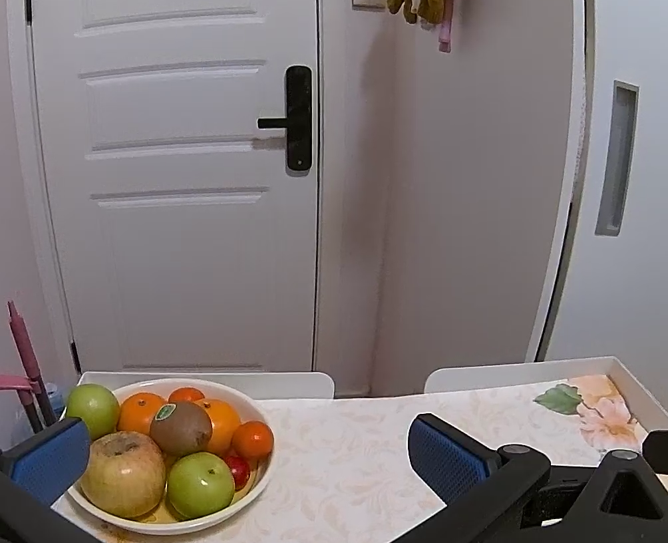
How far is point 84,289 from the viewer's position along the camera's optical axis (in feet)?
4.384

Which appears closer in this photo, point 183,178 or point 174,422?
point 174,422

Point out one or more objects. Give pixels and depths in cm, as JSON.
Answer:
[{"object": "cream bowl", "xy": [252, 482], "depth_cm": 39.9}, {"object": "kiwi", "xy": [179, 426], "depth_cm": 36.3}, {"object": "white door", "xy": [183, 112], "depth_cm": 120.8}, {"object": "yellowish apple", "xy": [123, 472], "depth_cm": 32.4}]

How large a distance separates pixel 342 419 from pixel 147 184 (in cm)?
99.1

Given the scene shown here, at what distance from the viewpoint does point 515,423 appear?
1.688ft

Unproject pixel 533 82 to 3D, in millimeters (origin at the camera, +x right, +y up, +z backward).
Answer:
(273, 252, -596)

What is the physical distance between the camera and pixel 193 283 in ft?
4.544

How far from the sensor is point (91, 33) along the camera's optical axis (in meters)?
1.085

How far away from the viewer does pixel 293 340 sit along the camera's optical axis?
1504mm

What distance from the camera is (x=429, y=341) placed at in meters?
1.068

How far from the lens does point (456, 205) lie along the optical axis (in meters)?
0.898

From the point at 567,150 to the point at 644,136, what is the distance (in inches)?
5.48

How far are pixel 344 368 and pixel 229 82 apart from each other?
3.052 ft

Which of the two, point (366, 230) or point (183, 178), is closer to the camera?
point (183, 178)

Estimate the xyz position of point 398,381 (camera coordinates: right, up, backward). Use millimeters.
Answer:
(178, -290, -1306)

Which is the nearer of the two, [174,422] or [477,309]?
[174,422]

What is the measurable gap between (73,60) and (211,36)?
0.373 metres

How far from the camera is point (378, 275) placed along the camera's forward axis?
4.790 ft
